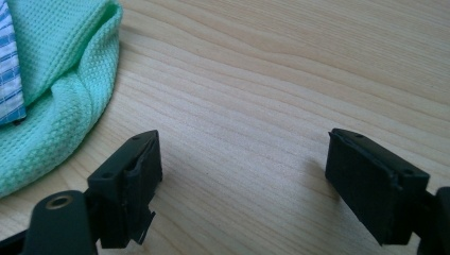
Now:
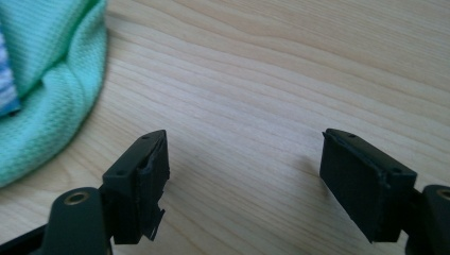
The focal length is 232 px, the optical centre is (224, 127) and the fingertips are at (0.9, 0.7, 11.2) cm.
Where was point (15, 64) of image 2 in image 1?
[25, 72]
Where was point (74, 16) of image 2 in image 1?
[89, 27]
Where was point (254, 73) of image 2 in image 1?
[268, 90]
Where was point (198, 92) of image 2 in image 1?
[210, 107]
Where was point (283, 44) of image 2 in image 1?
[298, 61]
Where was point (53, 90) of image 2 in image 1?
[61, 99]
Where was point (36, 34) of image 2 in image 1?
[49, 44]
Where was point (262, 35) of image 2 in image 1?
[276, 52]
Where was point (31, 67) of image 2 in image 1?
[41, 75]
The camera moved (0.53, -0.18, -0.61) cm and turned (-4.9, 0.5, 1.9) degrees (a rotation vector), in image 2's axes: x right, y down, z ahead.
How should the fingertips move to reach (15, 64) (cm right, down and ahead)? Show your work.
Match in image 1: (25, 72)
Lens distortion: small
Corrected for the turn = (25, 72) rotated by (4.9, -0.5, -1.9) degrees = (15, 57)
Parallax in y = 57 − 64 = -7 px, too small to triangulate
Estimated depth ≈ 12.3 cm
Right of the camera = (x − centre x) × depth / focal length = (15 − 224) × 12.3 / 232 = -11.1 cm
Down from the camera = (y − centre y) × depth / focal length = (64 − 127) × 12.3 / 232 = -3.3 cm
From the fingertips = (right, down, depth) − fingertips = (-11.1, -3.3, 12.3) − (0.9, 0.7, 11.2) = (-12.0, -4.0, 1.1) cm
If I closed now, would that point be between the fingertips? no
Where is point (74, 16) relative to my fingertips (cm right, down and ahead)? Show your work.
Match in image 1: (89, 27)
Lens distortion: small
Corrected for the turn = (89, 27) rotated by (4.9, -0.5, -1.9) degrees = (77, 7)
Parallax in y = 7 − 16 = -9 px, too small to triangulate
Estimated depth ≈ 12.5 cm
Right of the camera = (x − centre x) × depth / focal length = (74 − 224) × 12.5 / 232 = -8.1 cm
Down from the camera = (y − centre y) × depth / focal length = (16 − 127) × 12.5 / 232 = -6.0 cm
From the fingertips = (right, down, depth) − fingertips = (-8.1, -6.0, 12.5) − (0.9, 0.7, 11.2) = (-9.0, -6.7, 1.3) cm
If I closed now, would that point be between the fingertips? no
